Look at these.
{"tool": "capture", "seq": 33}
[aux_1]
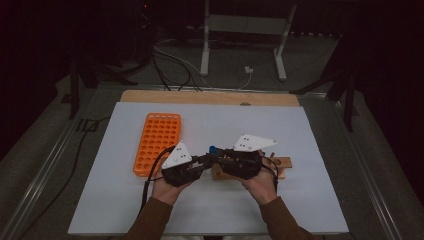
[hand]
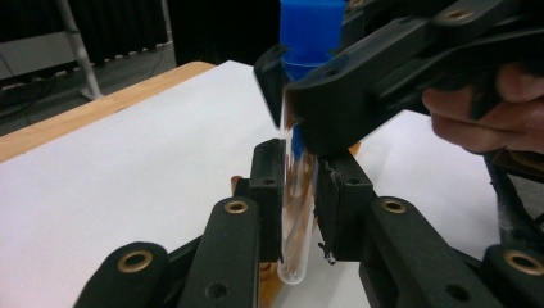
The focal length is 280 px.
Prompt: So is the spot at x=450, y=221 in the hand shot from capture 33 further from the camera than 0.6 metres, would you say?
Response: nope

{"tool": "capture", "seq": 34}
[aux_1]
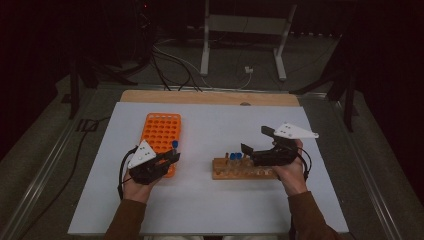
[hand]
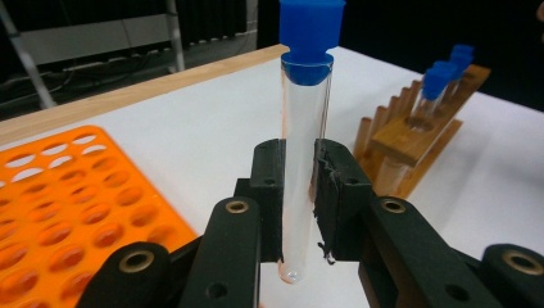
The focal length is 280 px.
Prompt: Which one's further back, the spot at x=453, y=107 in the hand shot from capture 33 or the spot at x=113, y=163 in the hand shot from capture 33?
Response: It's the spot at x=113, y=163 in the hand shot from capture 33.

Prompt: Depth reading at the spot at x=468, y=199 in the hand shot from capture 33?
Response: The spot at x=468, y=199 in the hand shot from capture 33 sits about 0.316 metres away.

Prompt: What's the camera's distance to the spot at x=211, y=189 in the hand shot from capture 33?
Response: 0.304 metres from the camera.

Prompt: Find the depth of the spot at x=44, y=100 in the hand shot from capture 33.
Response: Roughly 1.635 metres from the viewpoint.

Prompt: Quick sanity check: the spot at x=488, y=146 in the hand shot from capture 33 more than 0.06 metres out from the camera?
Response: yep

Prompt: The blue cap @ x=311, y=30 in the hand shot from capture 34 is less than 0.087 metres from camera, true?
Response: yep

